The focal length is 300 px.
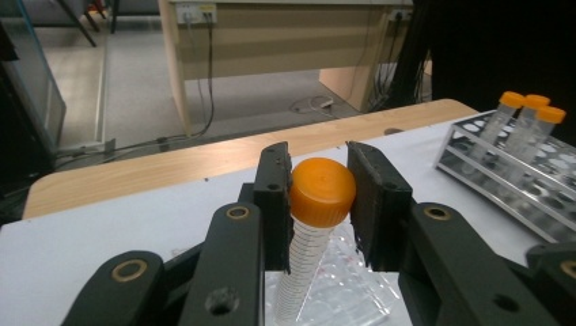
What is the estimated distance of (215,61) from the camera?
143.8 centimetres

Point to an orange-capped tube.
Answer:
(309, 238)

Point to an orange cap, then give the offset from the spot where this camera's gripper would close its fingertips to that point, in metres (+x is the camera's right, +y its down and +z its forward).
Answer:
(324,190), offset (0.002, 0.007, -0.019)

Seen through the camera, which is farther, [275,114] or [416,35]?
[275,114]

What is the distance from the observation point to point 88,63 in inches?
95.82

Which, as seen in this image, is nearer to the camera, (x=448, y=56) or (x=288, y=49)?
(x=448, y=56)

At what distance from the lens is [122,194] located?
14.33 inches

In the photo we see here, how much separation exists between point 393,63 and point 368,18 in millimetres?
361

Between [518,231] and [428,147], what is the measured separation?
6.80 inches

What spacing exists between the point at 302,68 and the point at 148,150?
0.94 m

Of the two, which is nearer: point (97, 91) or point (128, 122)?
point (128, 122)

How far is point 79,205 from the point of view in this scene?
34.4 cm

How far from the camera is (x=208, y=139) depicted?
65.41 inches

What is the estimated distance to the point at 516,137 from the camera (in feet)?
1.12

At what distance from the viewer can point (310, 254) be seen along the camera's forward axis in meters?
0.11

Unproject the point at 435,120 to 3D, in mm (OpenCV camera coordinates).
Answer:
(296, -86, 590)

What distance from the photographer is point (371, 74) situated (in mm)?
1817

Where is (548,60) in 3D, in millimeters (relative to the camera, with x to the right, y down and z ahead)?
(881, -347, 991)

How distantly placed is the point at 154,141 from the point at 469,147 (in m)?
1.55
